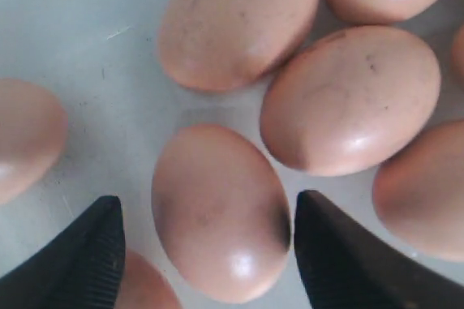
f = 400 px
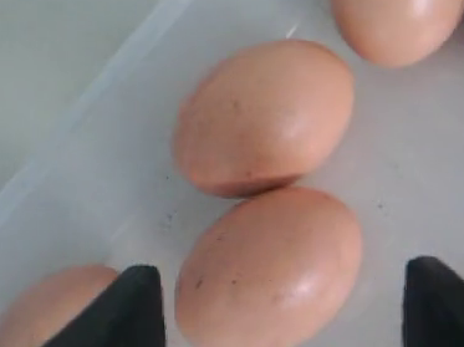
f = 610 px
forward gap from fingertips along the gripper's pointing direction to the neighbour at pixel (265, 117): 2.2 inches
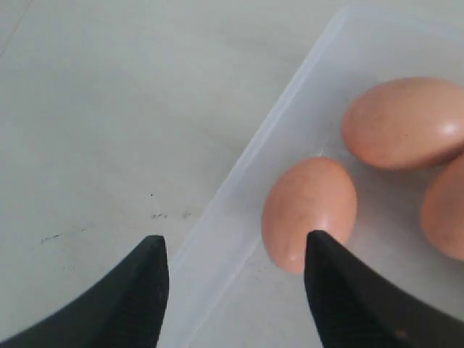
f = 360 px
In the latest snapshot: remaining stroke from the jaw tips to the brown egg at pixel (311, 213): 1.5 inches
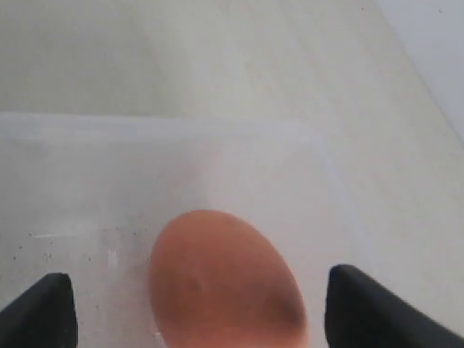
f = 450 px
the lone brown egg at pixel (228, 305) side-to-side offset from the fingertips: right by 0.3 inches
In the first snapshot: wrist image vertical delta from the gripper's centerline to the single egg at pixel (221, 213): up by 0.4 inches
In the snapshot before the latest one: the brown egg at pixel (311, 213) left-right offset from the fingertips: right by 1.3 inches
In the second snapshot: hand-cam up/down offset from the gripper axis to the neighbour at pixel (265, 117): up by 0.8 inches
